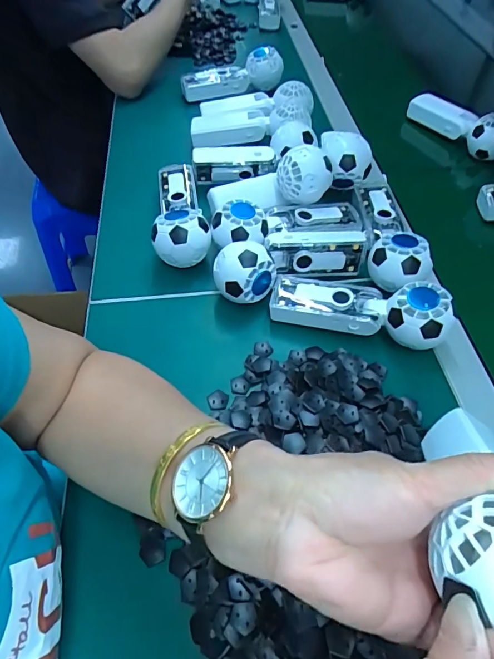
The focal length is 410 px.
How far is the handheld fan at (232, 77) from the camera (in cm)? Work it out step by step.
Opposite edges: (183, 97), (282, 60)
True span ≈ 17.7 cm
Span in the image = sqrt((282 - 183)^2 + (97 - 60)^2) = 106 px
Distance from the camera = focal length * true span / span in the image = 410 * 17.7 / 106 = 68.5 cm
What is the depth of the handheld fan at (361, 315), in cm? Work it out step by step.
Opposite edges: (269, 309), (454, 316)
True span ≈ 18.1 cm
Span in the image = sqrt((454 - 269)^2 + (316 - 309)^2) = 185 px
Distance from the camera = focal length * true span / span in the image = 410 * 18.1 / 185 = 40.1 cm
